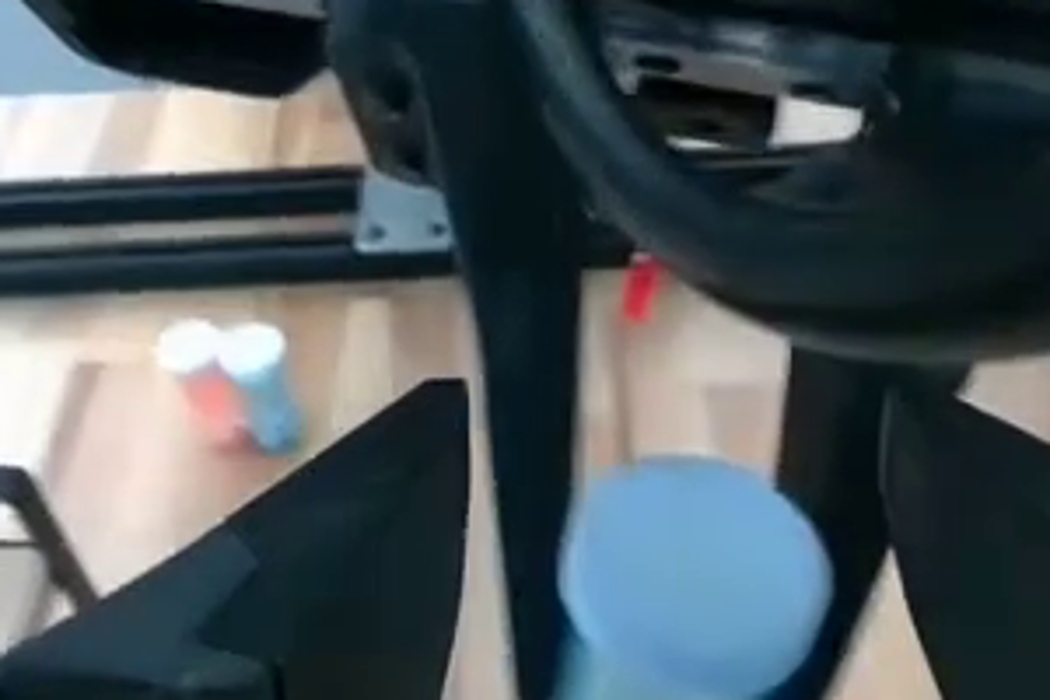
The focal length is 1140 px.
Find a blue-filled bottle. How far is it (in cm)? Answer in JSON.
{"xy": [694, 572], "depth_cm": 11.2}
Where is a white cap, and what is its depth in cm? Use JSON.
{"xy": [190, 341], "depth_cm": 48.6}
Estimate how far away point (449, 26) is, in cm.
11.6
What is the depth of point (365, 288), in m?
0.591
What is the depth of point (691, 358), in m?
0.553
